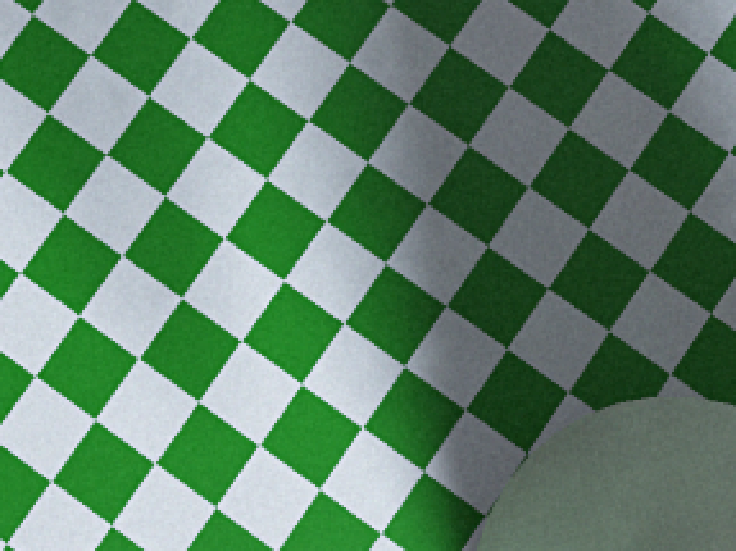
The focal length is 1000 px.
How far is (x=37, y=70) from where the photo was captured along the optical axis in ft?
0.62

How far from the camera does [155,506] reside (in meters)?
0.19

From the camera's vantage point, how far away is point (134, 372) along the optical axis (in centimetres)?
19.2

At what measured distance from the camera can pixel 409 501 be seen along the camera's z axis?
0.20m

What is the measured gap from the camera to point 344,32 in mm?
197

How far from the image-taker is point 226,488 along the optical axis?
0.19 meters

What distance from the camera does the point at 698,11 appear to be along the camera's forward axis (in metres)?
0.20

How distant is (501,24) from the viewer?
20.1 cm

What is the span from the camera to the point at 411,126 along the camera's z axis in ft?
0.65
